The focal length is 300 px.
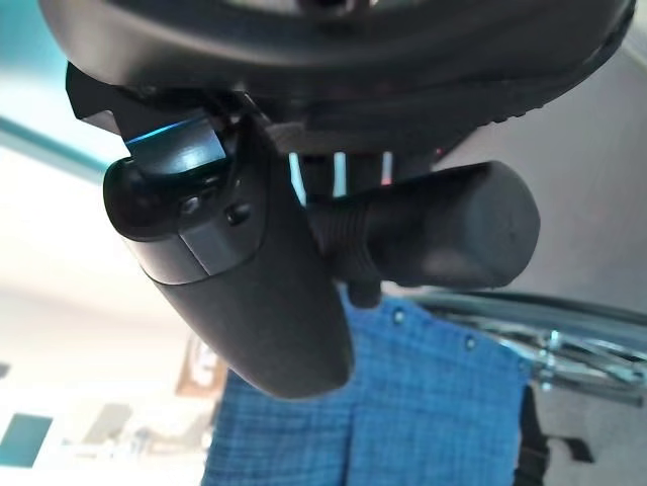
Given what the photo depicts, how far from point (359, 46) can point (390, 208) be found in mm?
44

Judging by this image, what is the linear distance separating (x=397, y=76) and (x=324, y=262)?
4.9 centimetres

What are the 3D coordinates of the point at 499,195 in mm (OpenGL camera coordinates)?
(42, 14, -73)

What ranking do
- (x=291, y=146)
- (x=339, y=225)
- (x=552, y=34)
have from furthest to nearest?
(x=339, y=225), (x=291, y=146), (x=552, y=34)

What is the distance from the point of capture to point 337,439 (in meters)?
0.182

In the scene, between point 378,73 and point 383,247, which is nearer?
point 378,73

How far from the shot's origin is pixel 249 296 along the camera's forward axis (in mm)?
69

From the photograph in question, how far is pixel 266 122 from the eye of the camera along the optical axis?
0.061 metres

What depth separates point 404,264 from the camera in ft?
0.257

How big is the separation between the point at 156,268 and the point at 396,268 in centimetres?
5.7

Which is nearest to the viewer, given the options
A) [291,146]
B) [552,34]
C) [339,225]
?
[552,34]

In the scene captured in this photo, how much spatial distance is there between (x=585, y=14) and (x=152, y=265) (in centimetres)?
8.8

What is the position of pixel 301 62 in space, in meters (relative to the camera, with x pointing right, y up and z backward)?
(-0.003, 0.028, -0.045)

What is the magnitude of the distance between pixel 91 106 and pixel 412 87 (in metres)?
0.058

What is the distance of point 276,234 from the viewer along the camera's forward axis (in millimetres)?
66

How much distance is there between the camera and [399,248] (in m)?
0.078

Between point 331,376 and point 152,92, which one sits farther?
point 331,376

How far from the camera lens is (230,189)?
5.8cm

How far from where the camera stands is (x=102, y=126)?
5.6 cm

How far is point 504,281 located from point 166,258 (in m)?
0.077

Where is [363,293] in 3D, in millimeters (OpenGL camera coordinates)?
(14, -14, -109)

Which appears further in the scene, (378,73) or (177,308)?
(177,308)

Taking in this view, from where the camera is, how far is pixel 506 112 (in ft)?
0.203
